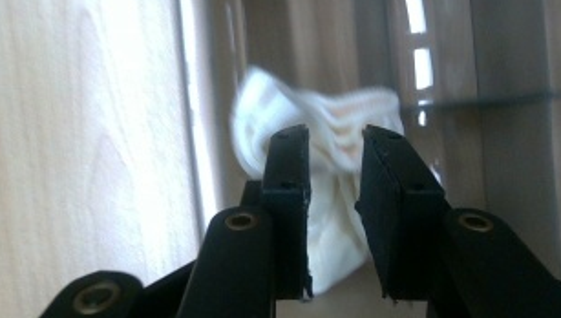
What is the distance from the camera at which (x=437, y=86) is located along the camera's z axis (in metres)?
0.195

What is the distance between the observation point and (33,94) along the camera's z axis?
7.37 inches

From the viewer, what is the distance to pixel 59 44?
18.6cm

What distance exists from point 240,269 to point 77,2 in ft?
0.576

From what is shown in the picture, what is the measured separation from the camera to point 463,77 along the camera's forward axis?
0.640ft

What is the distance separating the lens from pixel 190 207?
0.194m

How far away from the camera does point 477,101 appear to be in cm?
19.6

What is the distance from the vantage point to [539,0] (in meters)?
0.191

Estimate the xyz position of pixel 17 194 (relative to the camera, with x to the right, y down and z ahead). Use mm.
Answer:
(-123, 17, 191)

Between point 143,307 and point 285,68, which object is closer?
point 143,307

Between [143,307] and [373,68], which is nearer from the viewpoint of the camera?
[143,307]

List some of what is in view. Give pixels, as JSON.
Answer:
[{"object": "cloth", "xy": [324, 117]}]

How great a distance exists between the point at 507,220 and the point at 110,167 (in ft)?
0.654

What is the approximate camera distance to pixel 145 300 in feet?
0.207

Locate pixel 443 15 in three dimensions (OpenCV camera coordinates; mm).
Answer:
(82, -72, 192)

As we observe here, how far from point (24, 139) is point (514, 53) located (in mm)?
242

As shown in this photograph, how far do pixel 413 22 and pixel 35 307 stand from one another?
0.751ft
